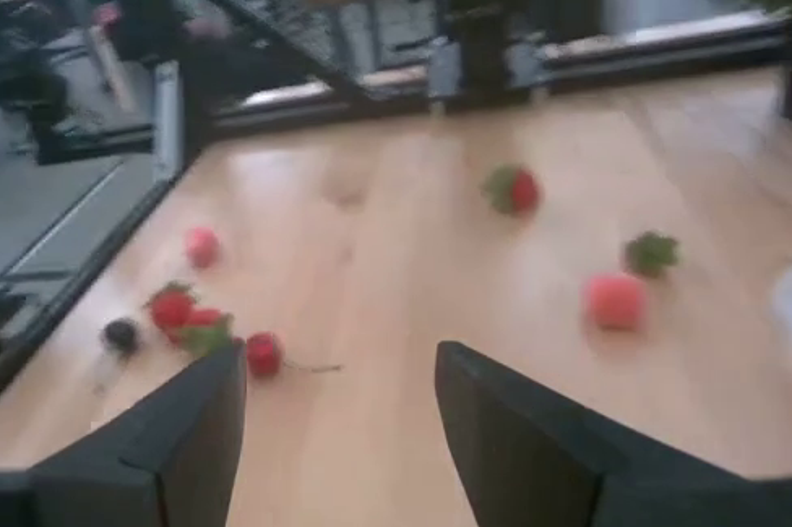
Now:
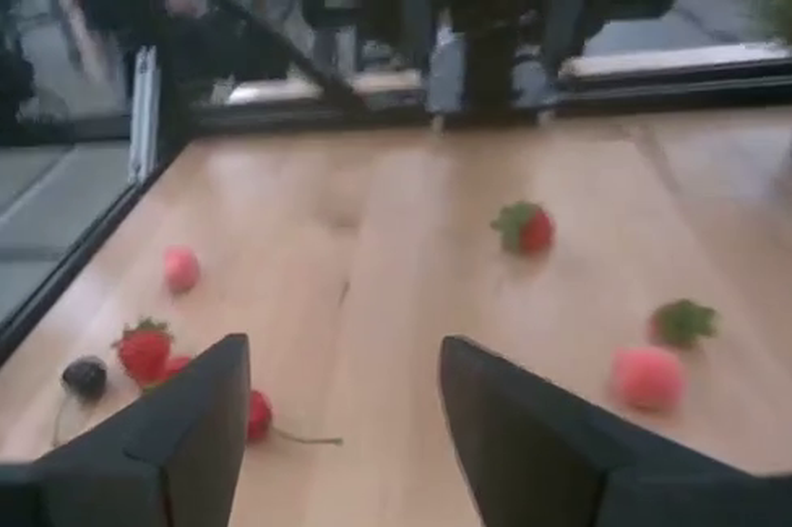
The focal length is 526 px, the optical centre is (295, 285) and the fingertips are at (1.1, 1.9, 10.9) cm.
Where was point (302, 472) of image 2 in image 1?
[307, 400]
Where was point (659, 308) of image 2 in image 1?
[629, 242]
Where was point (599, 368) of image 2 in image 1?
[576, 300]
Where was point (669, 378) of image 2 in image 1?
[632, 298]
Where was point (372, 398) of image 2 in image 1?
[371, 336]
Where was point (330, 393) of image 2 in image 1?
[334, 334]
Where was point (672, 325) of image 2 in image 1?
[639, 254]
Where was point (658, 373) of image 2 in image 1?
[621, 294]
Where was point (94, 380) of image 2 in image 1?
[129, 338]
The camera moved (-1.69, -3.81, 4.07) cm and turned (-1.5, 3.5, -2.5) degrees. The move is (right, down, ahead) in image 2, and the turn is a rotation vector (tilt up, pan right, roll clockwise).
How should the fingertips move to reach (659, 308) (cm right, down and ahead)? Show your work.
Match in image 1: (629, 242)
Lens distortion: small
Corrected for the turn = (629, 242) rotated by (1.5, -3.5, 2.5) degrees = (588, 243)
Parallax in x = 588 - 659 = -71 px
Pixels from centre = 588 - 295 = 293 px
Depth = (focal length · move right - pixels from centre · move ahead) / parallax = (526 · (-1.69) - 293 · 4.07) / (-71) = (-888.94 - 1192.51) / (-71) = -2081.45 / (-71) = 29.3 cm
Right of the camera ≈ 20.5 cm
Down from the camera ≈ 1.3 cm
From the fingertips = (right, down, depth) - fingertips = (20.5, 1.3, 29.3) - (1.1, 1.9, 10.9) = (19.4, -0.6, 18.4) cm
Would the fingertips close on that exact spot? no
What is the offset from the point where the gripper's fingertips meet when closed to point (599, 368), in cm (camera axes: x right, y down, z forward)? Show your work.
Match in image 1: (576, 300)
Lens distortion: small
Corrected for the turn = (576, 300) rotated by (1.5, -3.5, 2.5) degrees = (535, 297)
Parallax in y = 297 - 368 = -71 px
Pixels from centre = 297 - 285 = 12 px
Depth = (focal length · move down - pixels from centre · move ahead) / parallax = (526 · (-3.81) - 12 · 4.07) / (-71) = (-2004.06 - 48.84) / (-71) = -2052.9 / (-71) = 28.9 cm
Right of the camera ≈ 16.9 cm
Down from the camera ≈ 4.6 cm
From the fingertips = (right, down, depth) - fingertips = (16.9, 4.6, 28.9) - (1.1, 1.9, 10.9) = (15.8, 2.7, 18.0) cm
Would the fingertips close on that exact spot? no
